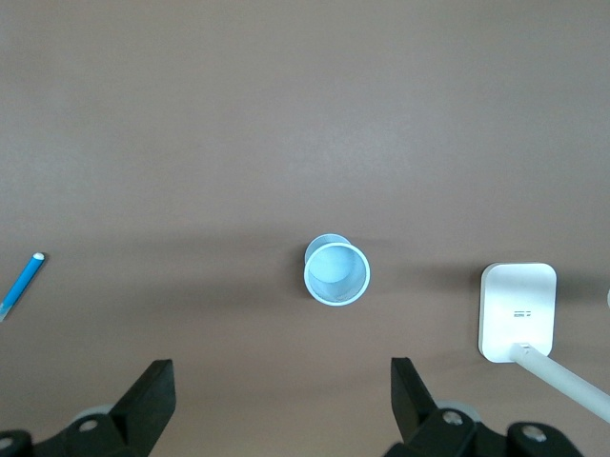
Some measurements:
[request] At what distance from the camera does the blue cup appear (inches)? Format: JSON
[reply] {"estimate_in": 23.1}
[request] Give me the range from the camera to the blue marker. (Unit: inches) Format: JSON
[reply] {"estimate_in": 22.9}
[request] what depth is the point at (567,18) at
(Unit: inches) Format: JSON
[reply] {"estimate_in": 21.8}
